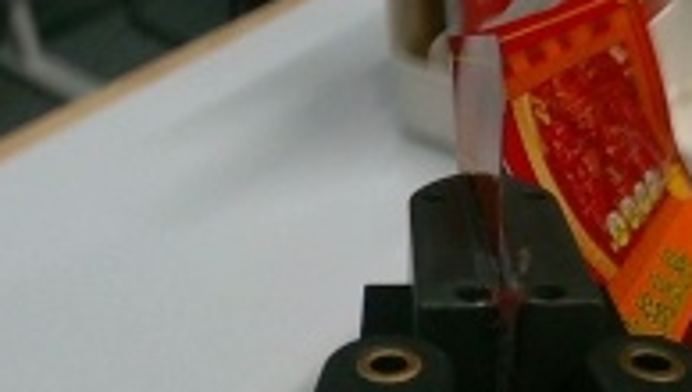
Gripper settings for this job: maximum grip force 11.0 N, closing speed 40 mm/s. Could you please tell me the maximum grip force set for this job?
The maximum grip force is set to 11.0 N.
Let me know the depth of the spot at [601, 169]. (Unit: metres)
around 0.182m
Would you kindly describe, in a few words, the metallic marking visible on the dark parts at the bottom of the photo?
Brass-coloured rings around dark holes
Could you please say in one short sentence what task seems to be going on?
The gripper seems to be grasping a colourful packet by its clear edge over a table.
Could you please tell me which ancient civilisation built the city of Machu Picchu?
The Inca civilisation
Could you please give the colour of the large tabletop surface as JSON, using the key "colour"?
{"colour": "white"}
